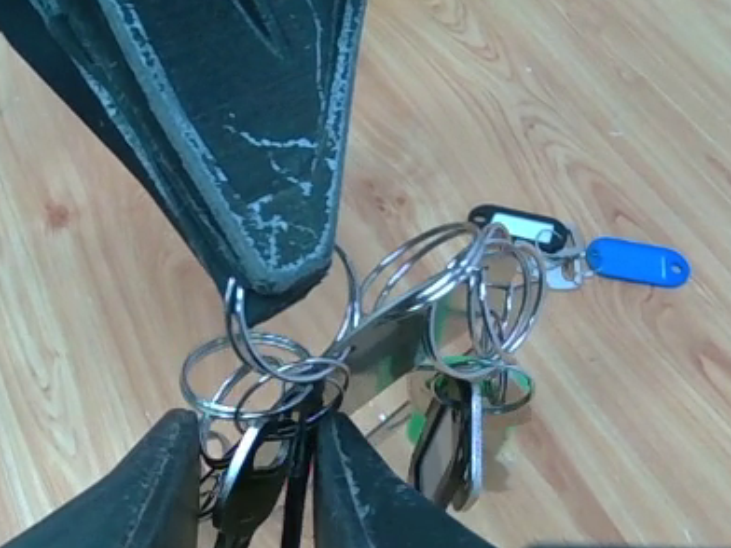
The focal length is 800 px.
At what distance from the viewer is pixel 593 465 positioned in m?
0.348

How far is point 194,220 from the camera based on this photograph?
0.371 feet

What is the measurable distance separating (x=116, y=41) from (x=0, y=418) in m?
0.274

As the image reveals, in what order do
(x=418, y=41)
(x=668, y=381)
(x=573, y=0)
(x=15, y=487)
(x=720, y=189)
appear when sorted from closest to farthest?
(x=15, y=487), (x=668, y=381), (x=720, y=189), (x=418, y=41), (x=573, y=0)

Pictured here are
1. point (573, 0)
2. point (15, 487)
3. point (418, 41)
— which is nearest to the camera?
point (15, 487)

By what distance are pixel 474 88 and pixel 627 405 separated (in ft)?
0.671

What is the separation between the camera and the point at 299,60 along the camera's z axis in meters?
0.120

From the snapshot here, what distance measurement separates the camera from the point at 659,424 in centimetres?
36.2

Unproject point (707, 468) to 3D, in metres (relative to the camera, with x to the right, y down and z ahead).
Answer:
(0.142, 0.083, 0.352)

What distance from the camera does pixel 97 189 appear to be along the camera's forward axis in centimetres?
41.3

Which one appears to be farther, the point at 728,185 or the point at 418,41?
the point at 418,41

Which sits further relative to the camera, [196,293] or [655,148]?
[655,148]

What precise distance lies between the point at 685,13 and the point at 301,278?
490mm

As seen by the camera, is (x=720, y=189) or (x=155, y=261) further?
(x=720, y=189)

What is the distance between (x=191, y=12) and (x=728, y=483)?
1.043ft

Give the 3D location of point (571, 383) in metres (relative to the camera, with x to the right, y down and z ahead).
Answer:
(0.090, 0.049, 0.370)

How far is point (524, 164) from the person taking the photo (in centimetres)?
44.5

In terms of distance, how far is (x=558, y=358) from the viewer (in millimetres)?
377

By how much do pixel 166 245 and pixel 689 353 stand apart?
25.1 cm

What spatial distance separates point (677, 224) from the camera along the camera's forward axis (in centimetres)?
43.0

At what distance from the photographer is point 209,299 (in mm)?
379

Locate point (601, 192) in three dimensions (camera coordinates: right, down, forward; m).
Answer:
(0.120, -0.041, 0.438)
